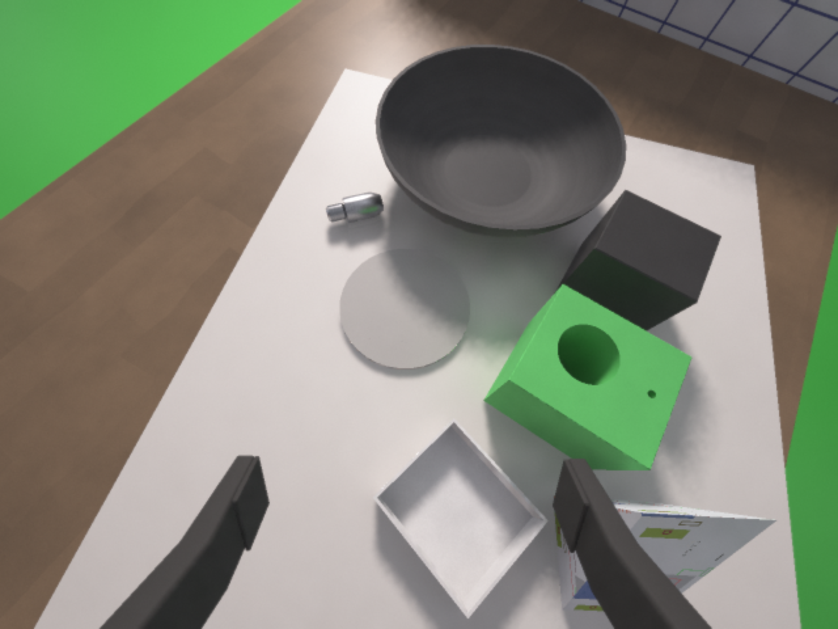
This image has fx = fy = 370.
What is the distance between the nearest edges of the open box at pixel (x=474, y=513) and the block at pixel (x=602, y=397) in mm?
25 millimeters
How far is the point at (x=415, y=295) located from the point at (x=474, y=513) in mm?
139 millimeters
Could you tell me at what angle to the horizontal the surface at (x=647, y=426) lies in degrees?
0°
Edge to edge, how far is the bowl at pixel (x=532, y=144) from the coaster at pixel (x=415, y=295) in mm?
25 millimeters
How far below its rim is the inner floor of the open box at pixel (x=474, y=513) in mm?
18 millimeters
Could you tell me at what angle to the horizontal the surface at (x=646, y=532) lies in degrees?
58°
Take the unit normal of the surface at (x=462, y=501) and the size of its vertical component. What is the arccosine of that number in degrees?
0°
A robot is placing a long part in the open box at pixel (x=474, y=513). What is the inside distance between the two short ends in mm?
68 millimeters
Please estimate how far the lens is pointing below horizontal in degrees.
67°
